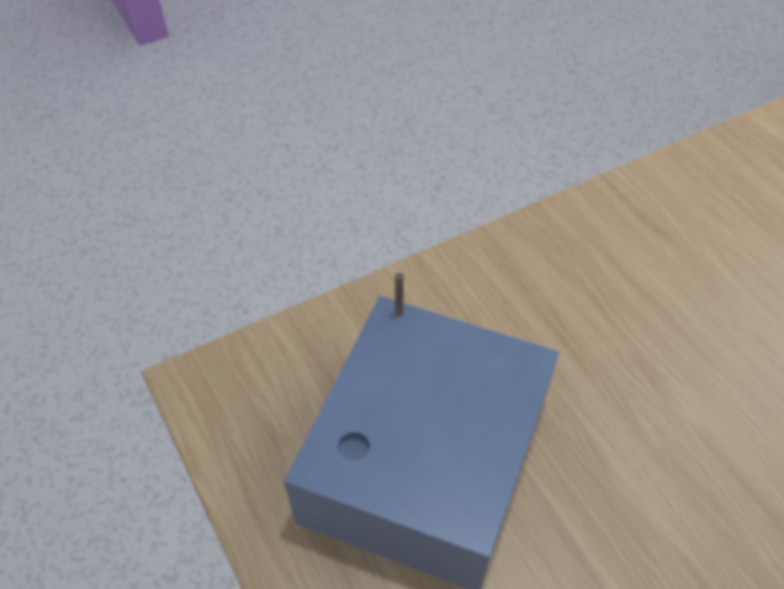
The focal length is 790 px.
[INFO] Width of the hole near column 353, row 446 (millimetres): 21
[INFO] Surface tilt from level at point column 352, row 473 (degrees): 0
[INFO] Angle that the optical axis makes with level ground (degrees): 52
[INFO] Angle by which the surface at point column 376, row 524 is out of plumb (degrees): 1
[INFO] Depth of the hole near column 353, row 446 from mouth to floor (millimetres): 9
